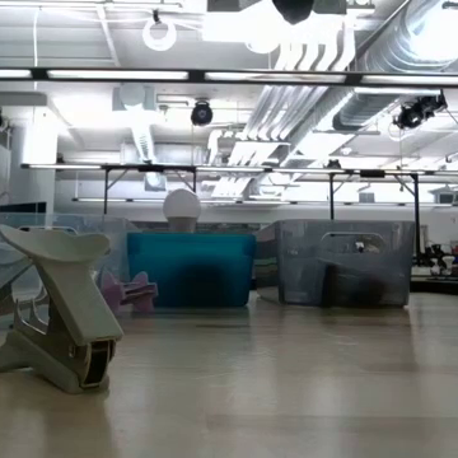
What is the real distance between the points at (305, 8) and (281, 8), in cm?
2.9
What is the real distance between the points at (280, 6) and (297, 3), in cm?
3.6
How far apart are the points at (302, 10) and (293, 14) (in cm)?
0.8
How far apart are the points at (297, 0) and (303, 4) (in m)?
0.009
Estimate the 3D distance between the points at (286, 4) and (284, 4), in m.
0.003
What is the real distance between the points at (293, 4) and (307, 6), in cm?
1.7
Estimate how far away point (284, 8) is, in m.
0.407
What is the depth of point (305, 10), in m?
0.390
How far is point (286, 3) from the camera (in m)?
0.406
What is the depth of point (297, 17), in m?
0.396
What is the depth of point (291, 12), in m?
0.387
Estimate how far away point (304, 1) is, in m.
0.378
